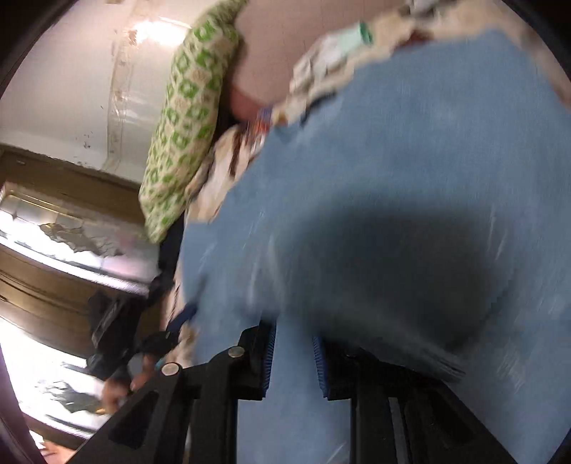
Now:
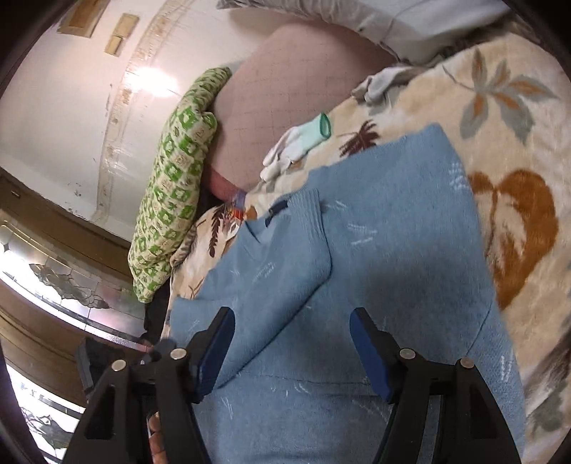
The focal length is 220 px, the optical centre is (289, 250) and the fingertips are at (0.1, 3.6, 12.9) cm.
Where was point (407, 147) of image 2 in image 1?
[467, 47]
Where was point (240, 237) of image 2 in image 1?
[268, 148]
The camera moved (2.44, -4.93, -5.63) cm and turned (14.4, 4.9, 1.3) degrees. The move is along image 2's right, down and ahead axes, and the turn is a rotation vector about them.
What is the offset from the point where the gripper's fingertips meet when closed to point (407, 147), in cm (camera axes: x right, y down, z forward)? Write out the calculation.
Match in image 1: (467, 47)
Lens distortion: too large to triangulate
Depth ≈ 16.3 cm
Right of the camera ≈ 10.7 cm
Down from the camera ≈ -9.4 cm
From the fingertips = (right, down, depth) - fingertips = (10.7, -9.4, 16.3) - (0.1, 3.6, 12.9) = (10.6, -13.0, 3.4) cm
Between the fingers? no
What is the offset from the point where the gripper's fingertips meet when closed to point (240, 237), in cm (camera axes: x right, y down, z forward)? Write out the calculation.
Match in image 1: (268, 148)
Lens distortion: too large to triangulate
Depth ≈ 35.8 cm
Right of the camera ≈ -8.1 cm
Down from the camera ≈ -2.2 cm
From the fingertips = (right, down, depth) - fingertips = (-8.1, -2.2, 35.8) - (0.1, 3.6, 12.9) = (-8.2, -5.8, 22.9) cm
Between the fingers? no
